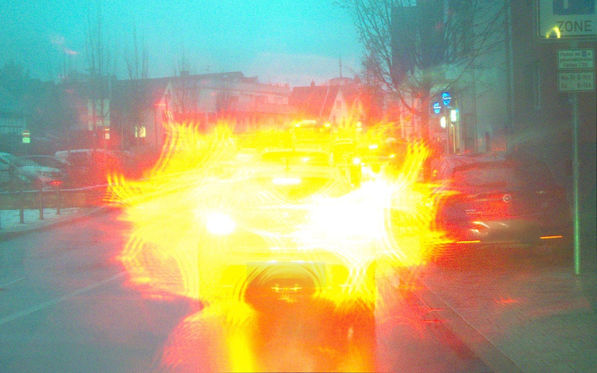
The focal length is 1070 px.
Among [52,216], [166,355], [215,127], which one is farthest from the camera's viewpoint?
[215,127]

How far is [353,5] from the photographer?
2031cm

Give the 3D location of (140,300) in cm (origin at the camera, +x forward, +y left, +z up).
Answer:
(1157, 170, -127)

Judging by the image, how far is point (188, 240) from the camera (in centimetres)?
973

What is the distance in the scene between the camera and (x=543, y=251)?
13.0 m

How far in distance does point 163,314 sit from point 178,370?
108 inches

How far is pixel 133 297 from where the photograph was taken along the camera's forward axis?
1172cm

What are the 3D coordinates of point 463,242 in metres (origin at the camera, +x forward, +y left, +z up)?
(13.23, -2.07, -0.74)

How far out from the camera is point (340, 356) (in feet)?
31.5

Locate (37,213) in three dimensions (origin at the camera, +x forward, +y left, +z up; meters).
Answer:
(26.82, 6.52, -0.77)

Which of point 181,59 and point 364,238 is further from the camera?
point 181,59

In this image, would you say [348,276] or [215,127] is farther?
[215,127]

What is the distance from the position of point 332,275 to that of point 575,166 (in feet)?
50.6

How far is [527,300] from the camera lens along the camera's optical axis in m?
10.9

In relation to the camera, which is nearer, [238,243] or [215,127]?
[238,243]

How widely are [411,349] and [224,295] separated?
6.26 ft

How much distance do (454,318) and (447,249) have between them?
338 cm

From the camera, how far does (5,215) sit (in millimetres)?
26474

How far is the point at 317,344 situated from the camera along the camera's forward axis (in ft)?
30.7

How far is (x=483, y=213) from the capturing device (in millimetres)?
13284

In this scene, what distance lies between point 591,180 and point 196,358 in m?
15.8

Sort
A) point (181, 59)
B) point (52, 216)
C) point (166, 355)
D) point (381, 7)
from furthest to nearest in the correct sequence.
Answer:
1. point (181, 59)
2. point (52, 216)
3. point (381, 7)
4. point (166, 355)

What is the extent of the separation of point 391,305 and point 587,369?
2336 mm
